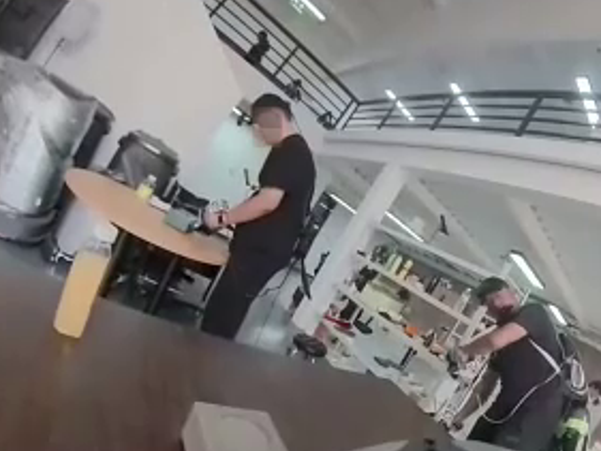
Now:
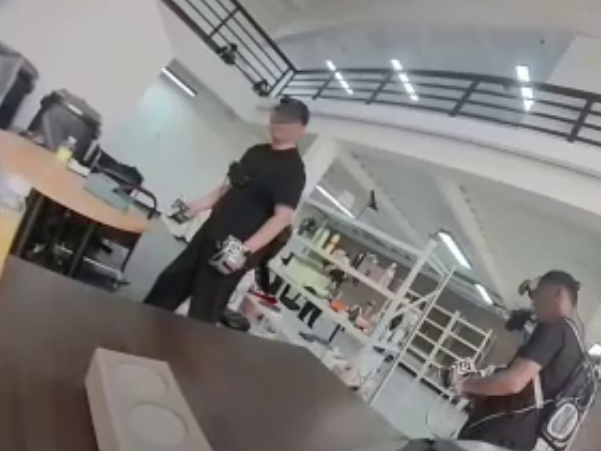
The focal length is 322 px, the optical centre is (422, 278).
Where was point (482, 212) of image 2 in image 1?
[554, 231]
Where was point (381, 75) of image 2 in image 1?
[442, 100]
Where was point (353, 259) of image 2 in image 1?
[427, 285]
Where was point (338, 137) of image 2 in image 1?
[405, 164]
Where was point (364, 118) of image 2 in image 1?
[429, 144]
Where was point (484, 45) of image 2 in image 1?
[541, 61]
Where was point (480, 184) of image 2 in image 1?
[552, 204]
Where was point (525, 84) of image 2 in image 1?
[587, 96]
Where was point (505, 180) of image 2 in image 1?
[579, 198]
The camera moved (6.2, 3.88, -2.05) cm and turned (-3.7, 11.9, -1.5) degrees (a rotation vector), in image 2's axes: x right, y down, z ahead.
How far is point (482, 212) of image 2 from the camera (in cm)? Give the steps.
Match in image 1: (554, 231)
Lens distortion: too large to triangulate
Depth ≈ 364.9 cm
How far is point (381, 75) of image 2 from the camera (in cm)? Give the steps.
Match in image 1: (442, 100)
Lens distortion: too large to triangulate
Depth ≈ 368.2 cm
